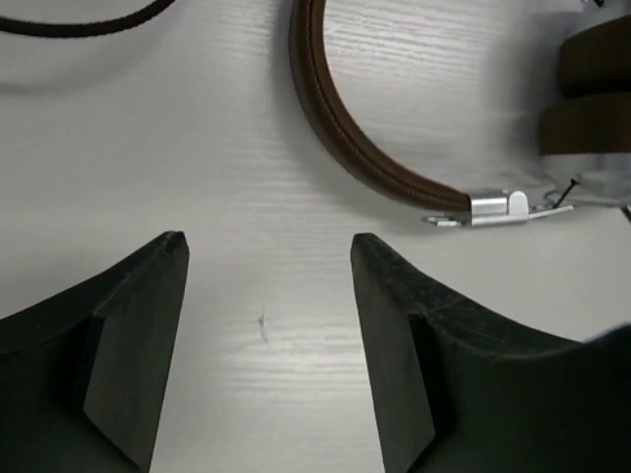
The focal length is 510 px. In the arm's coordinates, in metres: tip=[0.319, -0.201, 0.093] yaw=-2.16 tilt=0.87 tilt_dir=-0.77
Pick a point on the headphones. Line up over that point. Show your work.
Headphones: at (617, 141)
Spot straight below the gripper: (237, 216)
Offset right in the picture: about 0.145 m
Offset up in the picture: about 0.031 m
Picture right, in the arm's axes = (cos(yaw), sin(yaw)) = (cos(-2.16), sin(-2.16)) = (-0.556, -0.831)
Picture up, in the arm's axes = (-sin(yaw), cos(yaw)) = (0.831, -0.556)
Move = offset right * picture right + offset up * picture up = 0.145 * (-0.556, -0.831) + 0.031 * (0.831, -0.556) = (-0.055, -0.138) m
New position = tip + move = (0.319, -0.201) + (-0.055, -0.138) = (0.264, -0.339) m
Distance to move = sqrt((-0.055)^2 + (-0.138)^2) = 0.149 m
Lined up before moving (within 0.02 m)? 0.149 >= 0.02, so no
